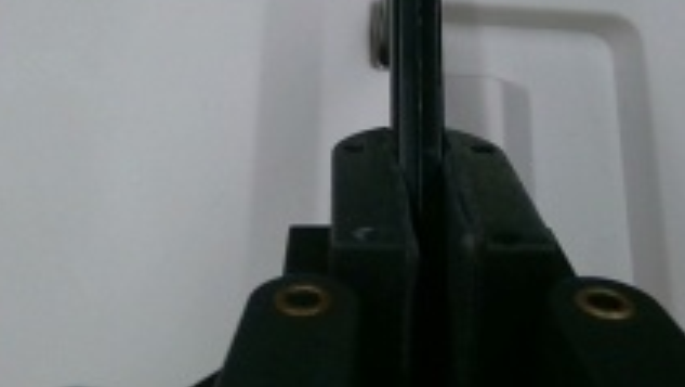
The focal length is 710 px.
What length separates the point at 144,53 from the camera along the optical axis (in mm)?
172

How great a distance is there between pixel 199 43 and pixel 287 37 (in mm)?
22

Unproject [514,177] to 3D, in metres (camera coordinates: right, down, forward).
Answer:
(0.022, -0.002, 0.093)

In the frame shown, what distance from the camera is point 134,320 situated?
6.22 inches

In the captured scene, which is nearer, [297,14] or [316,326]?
[316,326]

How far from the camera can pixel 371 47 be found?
0.583ft

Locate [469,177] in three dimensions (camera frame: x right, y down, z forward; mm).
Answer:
(16, -2, 92)

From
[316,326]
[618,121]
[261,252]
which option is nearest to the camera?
[316,326]

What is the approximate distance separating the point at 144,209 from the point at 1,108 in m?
0.04

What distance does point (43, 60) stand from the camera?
170mm

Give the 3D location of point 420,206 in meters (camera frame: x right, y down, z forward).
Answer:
(0.011, 0.002, 0.098)

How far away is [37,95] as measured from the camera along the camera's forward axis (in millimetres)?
168

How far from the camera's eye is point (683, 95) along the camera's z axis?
18.3cm

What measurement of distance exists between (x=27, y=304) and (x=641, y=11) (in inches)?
6.65

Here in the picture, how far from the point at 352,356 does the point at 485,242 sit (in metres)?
0.02

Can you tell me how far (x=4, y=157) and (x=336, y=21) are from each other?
0.283 ft

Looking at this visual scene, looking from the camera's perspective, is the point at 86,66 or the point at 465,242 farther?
the point at 86,66

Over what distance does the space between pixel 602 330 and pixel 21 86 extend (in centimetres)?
14.8

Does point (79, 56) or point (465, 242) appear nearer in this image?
point (465, 242)

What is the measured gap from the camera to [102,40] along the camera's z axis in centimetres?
17.2

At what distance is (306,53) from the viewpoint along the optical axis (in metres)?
0.18

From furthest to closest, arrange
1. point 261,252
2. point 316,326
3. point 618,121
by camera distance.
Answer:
point 618,121 > point 261,252 > point 316,326

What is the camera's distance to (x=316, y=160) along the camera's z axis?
17.1cm
